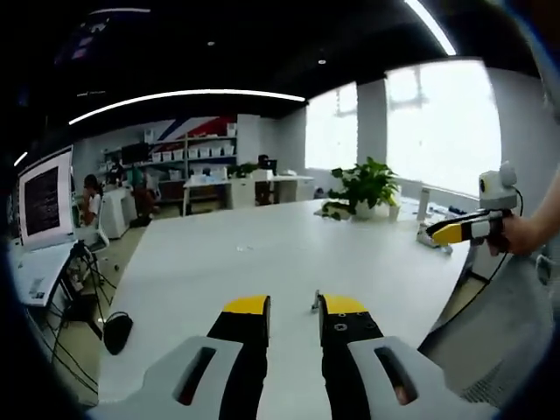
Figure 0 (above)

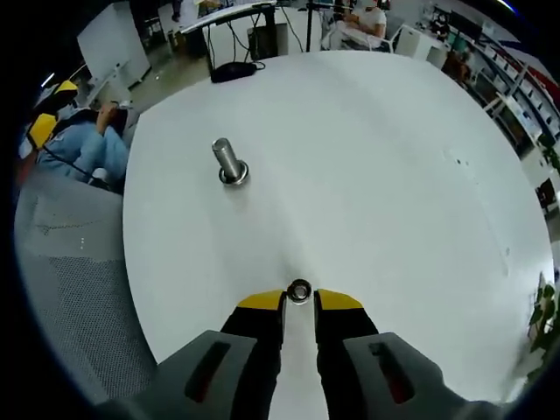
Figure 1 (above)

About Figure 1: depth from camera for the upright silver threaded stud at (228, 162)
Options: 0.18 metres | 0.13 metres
0.18 metres

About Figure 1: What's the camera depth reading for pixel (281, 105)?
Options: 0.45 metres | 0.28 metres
0.28 metres

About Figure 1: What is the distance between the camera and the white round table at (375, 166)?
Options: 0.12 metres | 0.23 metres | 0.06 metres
0.23 metres

